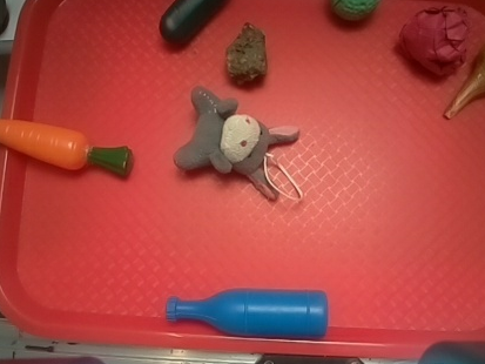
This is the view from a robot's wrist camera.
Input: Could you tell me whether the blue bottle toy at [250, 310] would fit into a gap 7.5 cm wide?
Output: Yes.
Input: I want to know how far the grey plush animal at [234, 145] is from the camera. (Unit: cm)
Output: 26
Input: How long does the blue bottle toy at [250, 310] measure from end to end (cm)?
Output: 11
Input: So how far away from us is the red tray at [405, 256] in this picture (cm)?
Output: 29
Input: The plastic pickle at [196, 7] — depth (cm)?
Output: 29
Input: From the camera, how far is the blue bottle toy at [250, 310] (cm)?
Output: 26
